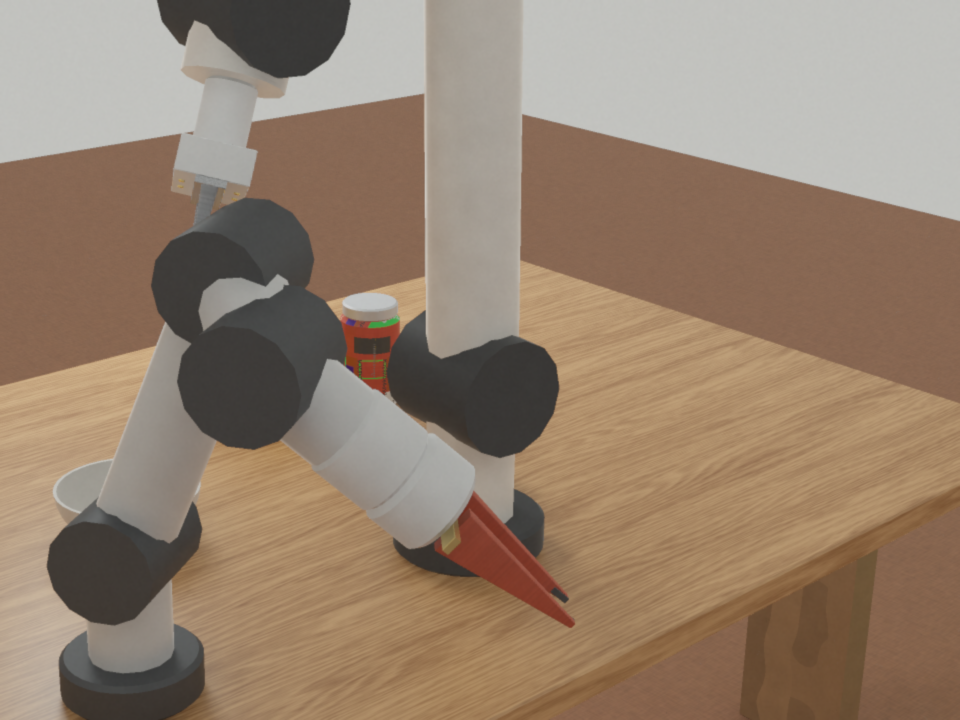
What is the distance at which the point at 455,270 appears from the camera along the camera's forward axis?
1492 millimetres

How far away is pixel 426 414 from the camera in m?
1.553

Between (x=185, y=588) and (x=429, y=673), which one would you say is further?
(x=185, y=588)

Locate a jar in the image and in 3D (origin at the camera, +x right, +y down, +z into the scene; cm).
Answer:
(370, 337), at (-12.1, -2.5, 189.5)

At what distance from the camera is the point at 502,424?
1529mm

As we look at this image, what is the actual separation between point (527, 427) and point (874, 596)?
2.114 metres

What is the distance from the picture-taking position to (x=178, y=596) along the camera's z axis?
151.8 centimetres

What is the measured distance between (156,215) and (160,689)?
480.0cm

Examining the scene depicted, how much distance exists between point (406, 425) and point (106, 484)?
0.860 ft

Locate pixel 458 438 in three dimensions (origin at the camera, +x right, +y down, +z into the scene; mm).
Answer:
(-19, 71, 1540)

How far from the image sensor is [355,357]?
190.7cm

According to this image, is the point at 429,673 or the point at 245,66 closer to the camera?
the point at 245,66

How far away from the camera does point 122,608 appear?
1.289 metres

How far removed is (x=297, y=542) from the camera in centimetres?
162.3

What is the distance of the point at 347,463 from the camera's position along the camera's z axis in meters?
1.154

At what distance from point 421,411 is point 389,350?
1.182 ft

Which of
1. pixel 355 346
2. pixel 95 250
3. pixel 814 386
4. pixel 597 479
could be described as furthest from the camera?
pixel 95 250

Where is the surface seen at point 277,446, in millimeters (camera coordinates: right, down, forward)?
(-217, 93, 1835)
